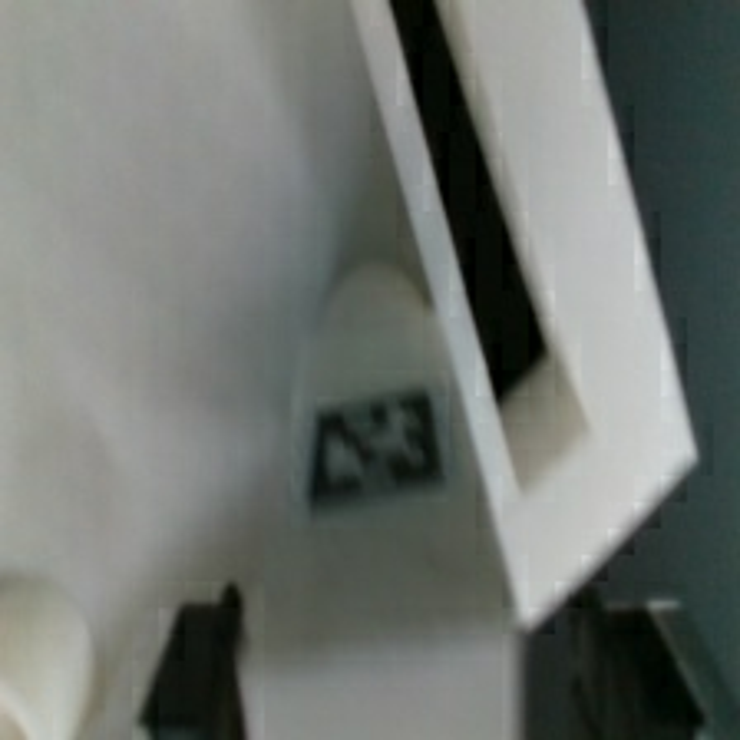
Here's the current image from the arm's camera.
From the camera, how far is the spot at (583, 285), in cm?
Approximately 11.3 cm

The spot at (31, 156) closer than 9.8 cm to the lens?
No

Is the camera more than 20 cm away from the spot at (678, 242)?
No

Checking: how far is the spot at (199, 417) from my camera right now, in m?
Approximately 0.147 m

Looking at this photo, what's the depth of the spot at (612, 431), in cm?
Approximately 12.0 cm

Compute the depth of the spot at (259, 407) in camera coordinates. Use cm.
Approximately 14.7 cm

